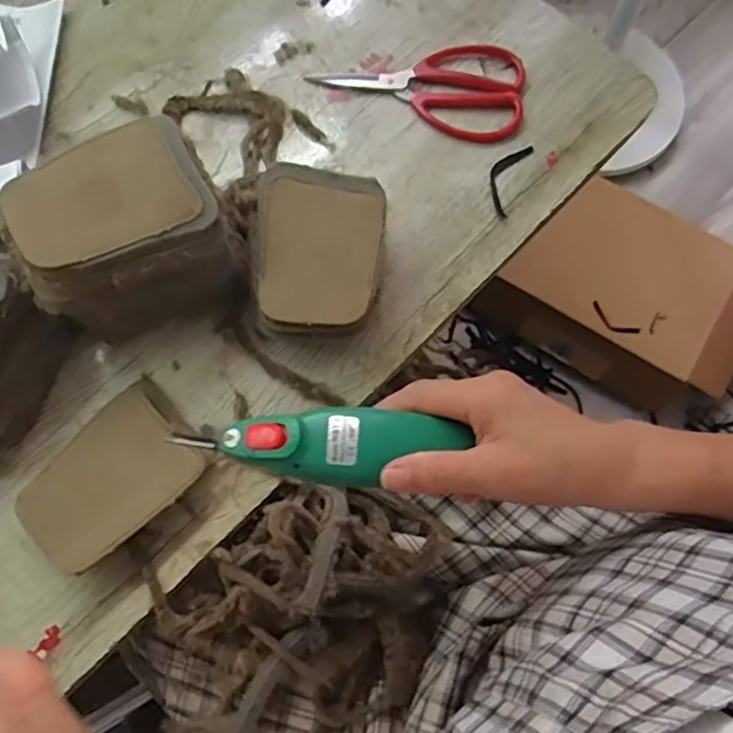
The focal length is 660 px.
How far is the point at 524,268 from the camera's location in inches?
38.96

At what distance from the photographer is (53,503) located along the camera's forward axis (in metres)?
0.449

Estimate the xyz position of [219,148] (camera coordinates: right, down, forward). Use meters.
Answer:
(-0.129, -0.192, 0.584)

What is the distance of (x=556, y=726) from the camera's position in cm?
25.3

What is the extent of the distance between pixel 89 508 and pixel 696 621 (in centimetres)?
36.7

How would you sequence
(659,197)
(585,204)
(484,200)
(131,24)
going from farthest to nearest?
(659,197) > (585,204) > (131,24) > (484,200)

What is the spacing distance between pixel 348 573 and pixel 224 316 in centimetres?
21.6

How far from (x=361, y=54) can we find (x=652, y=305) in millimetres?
608

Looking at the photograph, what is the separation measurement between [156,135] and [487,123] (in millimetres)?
290

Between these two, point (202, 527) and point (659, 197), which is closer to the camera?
point (202, 527)

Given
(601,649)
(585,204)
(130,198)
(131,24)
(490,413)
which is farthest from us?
(585,204)

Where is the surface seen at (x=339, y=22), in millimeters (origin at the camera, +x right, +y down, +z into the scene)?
(-26, -329, 635)

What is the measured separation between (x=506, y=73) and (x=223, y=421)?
0.405 meters

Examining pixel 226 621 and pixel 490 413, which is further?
pixel 226 621

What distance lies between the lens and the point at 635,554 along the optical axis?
340mm

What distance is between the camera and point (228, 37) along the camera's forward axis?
2.067ft

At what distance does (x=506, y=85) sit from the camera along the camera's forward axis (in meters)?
0.589

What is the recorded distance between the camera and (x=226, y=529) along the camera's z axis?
47.0 cm

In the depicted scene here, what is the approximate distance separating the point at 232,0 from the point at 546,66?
31.0 centimetres

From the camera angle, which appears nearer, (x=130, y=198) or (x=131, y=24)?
(x=130, y=198)

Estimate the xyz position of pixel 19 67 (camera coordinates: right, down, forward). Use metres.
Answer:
(-0.306, -0.263, 0.585)

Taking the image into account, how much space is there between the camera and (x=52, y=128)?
586 mm

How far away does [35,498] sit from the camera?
1.479ft
